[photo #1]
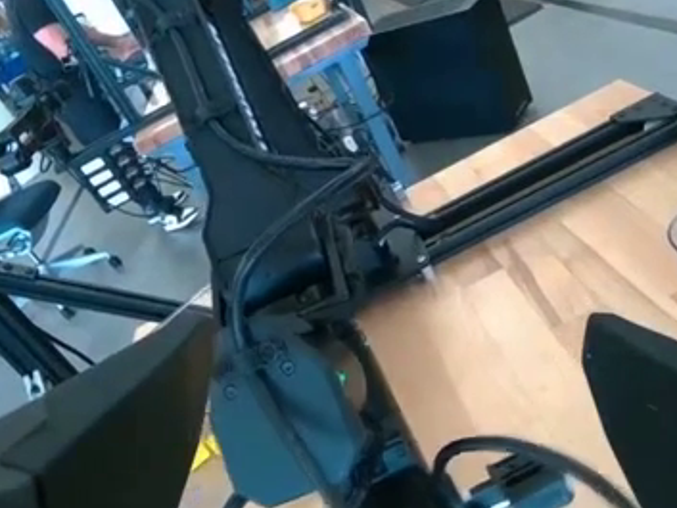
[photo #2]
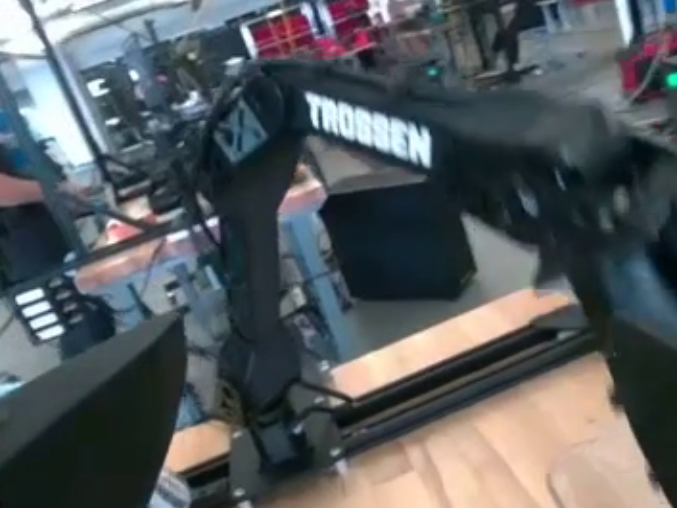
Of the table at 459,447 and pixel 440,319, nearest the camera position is the table at 459,447.
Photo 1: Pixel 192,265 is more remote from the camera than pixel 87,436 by 267.5 cm.
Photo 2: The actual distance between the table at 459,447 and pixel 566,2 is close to 534.4 cm.
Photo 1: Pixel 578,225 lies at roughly 62.1 cm from the camera.
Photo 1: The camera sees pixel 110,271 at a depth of 306.1 cm.
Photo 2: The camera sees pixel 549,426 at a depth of 61.5 cm.
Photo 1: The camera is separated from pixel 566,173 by 67.3 cm.
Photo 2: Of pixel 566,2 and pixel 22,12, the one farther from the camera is pixel 566,2.
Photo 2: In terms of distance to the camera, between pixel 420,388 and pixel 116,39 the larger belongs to pixel 116,39.
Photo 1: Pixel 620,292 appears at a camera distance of 52.6 cm.
